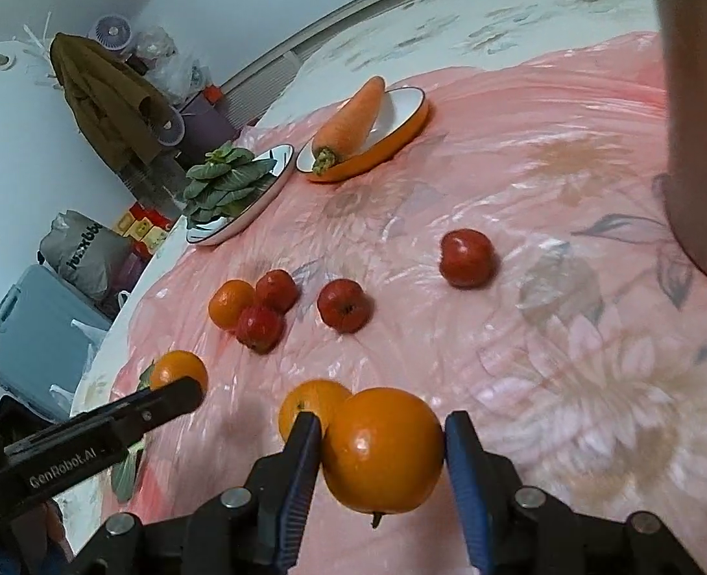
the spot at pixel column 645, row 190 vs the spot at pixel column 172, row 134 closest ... the spot at pixel column 645, row 190
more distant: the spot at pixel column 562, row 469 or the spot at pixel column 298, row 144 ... the spot at pixel column 298, row 144
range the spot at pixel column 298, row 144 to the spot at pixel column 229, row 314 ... 31.8 cm
